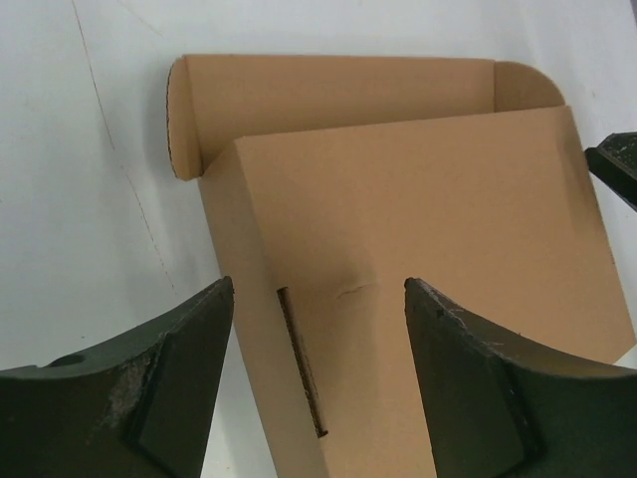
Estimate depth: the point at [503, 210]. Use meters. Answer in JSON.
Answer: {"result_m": 0.227}
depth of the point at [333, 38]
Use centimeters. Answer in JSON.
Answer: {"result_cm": 26.4}
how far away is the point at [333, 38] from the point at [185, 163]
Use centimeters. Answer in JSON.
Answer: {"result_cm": 14.6}
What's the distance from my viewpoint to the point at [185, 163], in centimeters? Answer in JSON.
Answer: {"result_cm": 19.0}
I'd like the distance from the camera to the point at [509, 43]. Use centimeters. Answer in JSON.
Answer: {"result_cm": 37.0}
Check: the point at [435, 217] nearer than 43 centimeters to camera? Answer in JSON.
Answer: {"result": true}
